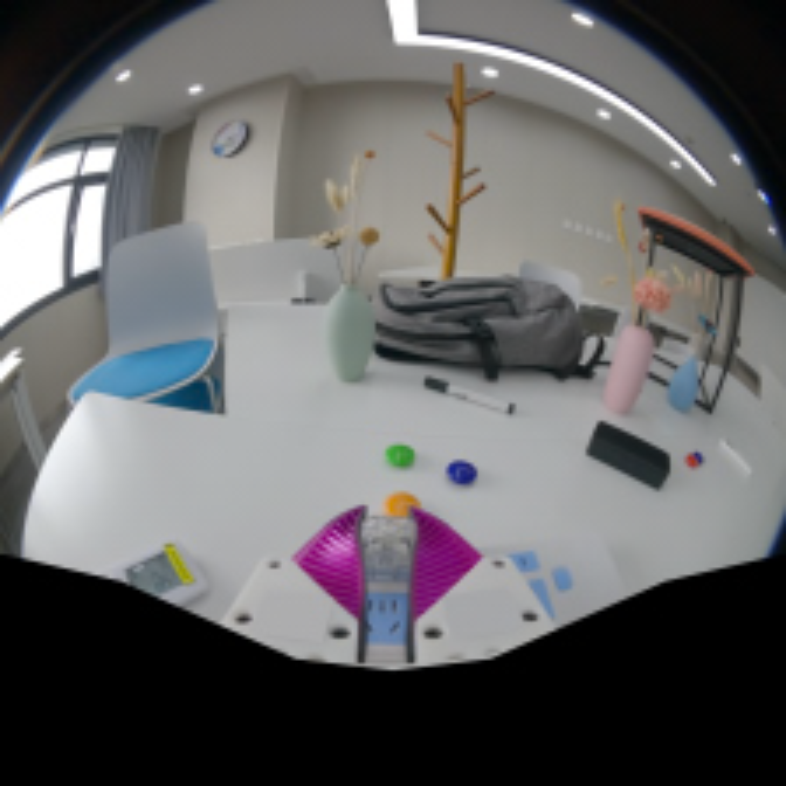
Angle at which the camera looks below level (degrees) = 28
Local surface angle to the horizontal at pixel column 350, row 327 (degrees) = 85
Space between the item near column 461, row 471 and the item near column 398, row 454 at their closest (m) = 0.034
